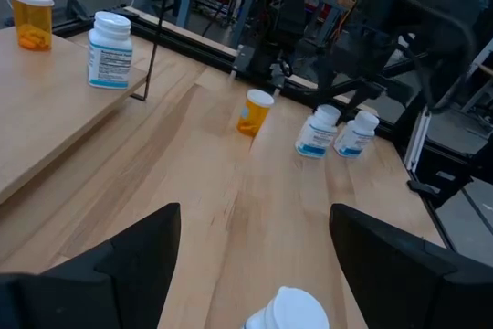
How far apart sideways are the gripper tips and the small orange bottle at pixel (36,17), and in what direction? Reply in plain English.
The side offset from the fingertips to the small orange bottle at pixel (36,17) works out to 26 centimetres left.

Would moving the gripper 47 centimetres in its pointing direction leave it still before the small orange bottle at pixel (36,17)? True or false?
False.

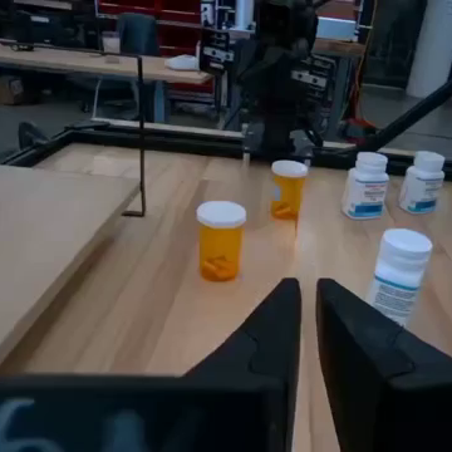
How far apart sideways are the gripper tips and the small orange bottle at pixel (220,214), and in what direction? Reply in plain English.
The side offset from the fingertips to the small orange bottle at pixel (220,214) works out to 6 centimetres left.

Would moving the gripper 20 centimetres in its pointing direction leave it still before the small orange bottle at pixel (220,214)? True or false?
True.

